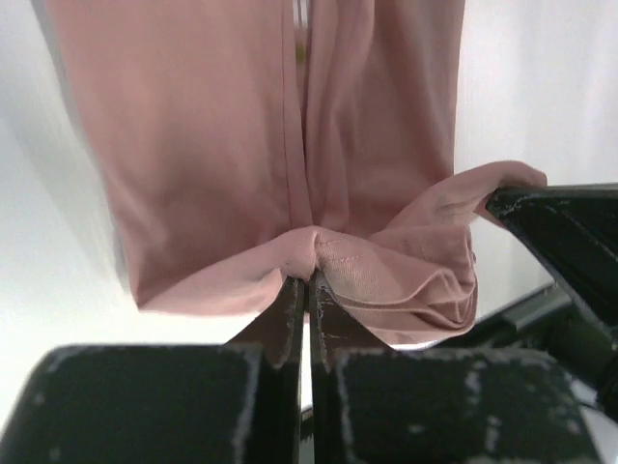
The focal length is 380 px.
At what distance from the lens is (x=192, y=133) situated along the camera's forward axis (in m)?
0.187

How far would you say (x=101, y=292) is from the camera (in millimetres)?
205

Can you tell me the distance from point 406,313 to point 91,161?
0.529 ft

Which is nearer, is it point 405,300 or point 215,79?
point 405,300

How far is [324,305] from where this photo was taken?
0.341 ft

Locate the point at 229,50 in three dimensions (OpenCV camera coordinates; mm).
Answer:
(-40, -88, 183)

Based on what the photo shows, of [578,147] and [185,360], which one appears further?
[578,147]

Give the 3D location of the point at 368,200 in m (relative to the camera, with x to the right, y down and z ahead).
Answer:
(0.037, -0.020, 0.238)

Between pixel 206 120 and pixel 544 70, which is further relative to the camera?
pixel 544 70

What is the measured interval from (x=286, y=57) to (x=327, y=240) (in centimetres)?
11.2

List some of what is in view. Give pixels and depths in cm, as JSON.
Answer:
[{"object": "pink t-shirt", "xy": [222, 145], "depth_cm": 19.4}]

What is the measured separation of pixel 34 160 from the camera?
172mm

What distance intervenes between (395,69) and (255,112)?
0.303 feet

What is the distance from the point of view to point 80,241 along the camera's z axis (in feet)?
0.627

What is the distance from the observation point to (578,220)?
0.168m

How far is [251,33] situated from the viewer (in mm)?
186

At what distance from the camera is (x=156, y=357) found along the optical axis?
33 mm
